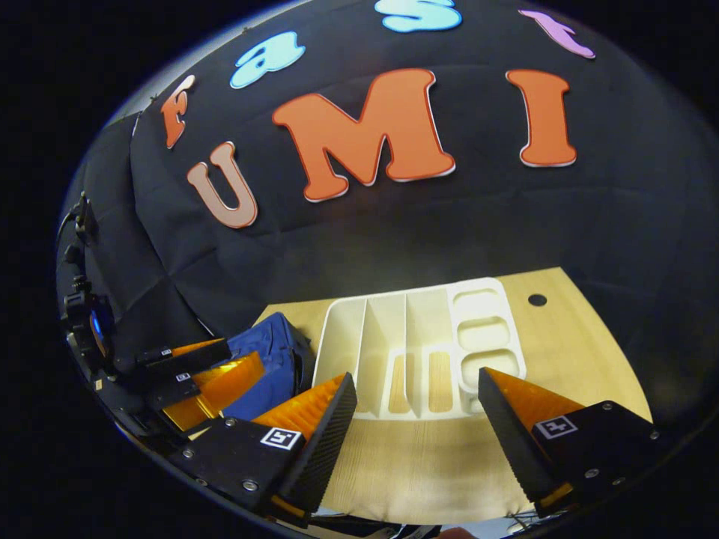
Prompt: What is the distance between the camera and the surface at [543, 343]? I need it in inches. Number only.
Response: 14.7

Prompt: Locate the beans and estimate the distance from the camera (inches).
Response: No beans in view.

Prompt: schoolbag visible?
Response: Yes.

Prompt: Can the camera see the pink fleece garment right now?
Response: No.

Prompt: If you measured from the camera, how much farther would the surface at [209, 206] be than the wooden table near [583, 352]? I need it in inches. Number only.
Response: 12.2

